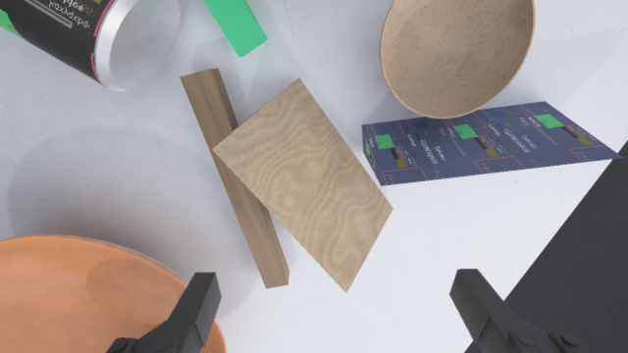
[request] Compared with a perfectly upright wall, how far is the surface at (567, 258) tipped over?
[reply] 0 deg.
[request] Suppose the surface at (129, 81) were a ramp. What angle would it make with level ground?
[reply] 90 deg.
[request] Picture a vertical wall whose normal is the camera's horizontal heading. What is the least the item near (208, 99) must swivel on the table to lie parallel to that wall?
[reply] 77 deg.
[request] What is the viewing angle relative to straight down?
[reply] 23 deg.
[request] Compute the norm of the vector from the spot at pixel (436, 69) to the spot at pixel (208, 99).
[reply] 17.4 centimetres.
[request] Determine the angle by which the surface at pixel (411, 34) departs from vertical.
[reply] 90 deg.
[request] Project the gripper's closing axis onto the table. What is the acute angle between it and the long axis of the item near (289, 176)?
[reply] 54 deg.
